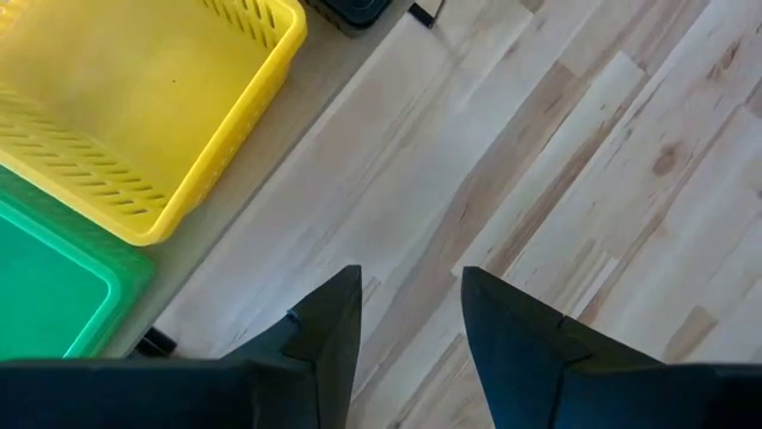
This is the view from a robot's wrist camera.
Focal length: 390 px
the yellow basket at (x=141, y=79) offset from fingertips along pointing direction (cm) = 12.8
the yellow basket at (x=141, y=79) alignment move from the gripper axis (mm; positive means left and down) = 145, -55
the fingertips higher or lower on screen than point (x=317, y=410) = higher
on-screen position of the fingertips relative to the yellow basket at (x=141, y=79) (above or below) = below
